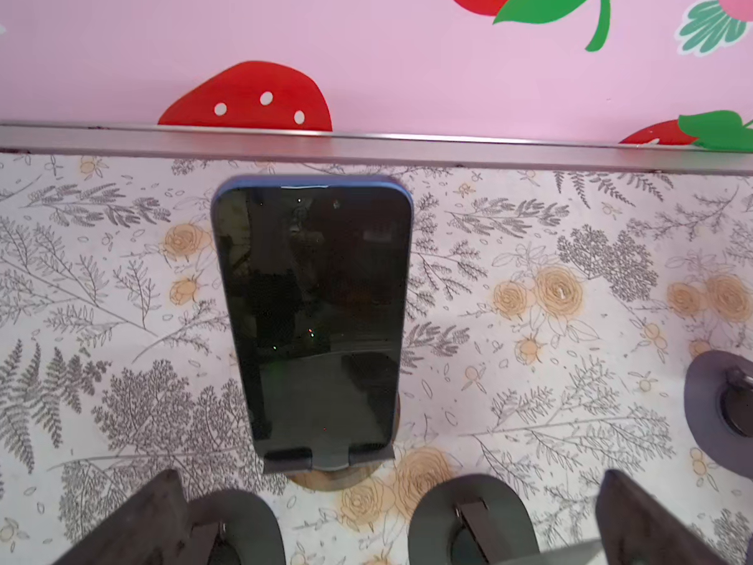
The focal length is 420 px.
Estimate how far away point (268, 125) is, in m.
0.390
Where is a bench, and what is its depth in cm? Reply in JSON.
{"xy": [7, 247], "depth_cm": 31.4}
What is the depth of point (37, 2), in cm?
28.2
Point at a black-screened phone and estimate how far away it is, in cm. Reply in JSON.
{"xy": [312, 313], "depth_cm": 17.1}
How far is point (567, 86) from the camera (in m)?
0.359
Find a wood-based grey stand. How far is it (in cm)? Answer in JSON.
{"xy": [306, 463], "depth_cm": 22.1}
